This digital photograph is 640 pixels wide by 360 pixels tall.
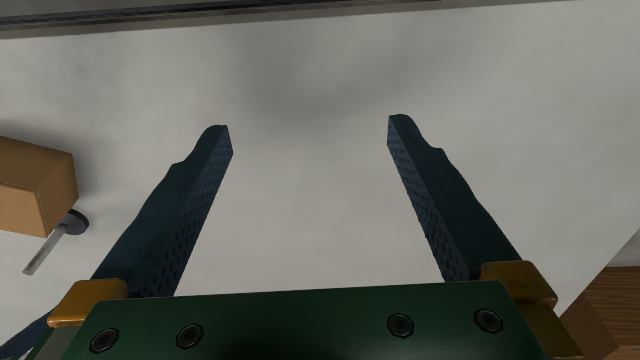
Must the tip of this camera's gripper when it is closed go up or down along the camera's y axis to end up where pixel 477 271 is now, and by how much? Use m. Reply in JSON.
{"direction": "down", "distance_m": 0.046}

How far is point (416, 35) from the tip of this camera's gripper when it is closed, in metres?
0.325

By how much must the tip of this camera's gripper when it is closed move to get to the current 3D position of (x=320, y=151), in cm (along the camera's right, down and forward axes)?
(0.7, -2.4, 36.8)

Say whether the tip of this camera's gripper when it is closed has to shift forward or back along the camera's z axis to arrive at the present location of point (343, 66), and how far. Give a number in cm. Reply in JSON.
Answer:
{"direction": "forward", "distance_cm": 27.4}

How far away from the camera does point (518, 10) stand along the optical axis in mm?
397

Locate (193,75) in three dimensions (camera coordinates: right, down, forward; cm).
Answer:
(-17.6, -14.5, 44.7)

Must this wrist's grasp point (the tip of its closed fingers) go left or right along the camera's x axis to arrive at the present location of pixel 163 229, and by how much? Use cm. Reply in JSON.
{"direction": "left", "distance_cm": 4.2}

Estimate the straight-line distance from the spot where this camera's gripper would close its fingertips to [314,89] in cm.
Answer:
31.5

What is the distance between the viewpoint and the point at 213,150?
5.50 inches

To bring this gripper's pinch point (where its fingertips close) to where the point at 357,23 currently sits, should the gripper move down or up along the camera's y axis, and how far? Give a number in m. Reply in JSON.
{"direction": "up", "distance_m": 0.174}

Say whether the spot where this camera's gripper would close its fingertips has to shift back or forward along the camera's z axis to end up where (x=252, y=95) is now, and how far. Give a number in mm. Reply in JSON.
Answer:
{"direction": "forward", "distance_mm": 301}

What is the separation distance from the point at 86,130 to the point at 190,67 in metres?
0.213

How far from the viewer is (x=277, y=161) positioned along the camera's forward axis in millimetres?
547

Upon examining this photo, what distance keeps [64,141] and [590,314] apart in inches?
101.63

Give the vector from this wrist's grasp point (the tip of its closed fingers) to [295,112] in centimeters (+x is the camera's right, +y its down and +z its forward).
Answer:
(-3.1, -7.9, 32.0)

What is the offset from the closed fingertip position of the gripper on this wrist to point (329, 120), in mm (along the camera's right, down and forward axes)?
(20, -68, 330)

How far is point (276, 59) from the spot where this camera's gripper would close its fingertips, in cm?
30.6

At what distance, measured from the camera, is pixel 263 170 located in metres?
0.560

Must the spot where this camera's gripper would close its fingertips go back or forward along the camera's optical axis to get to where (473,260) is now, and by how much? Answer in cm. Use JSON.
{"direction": "back", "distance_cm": 8.6}

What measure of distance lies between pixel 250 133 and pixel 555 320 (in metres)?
0.482
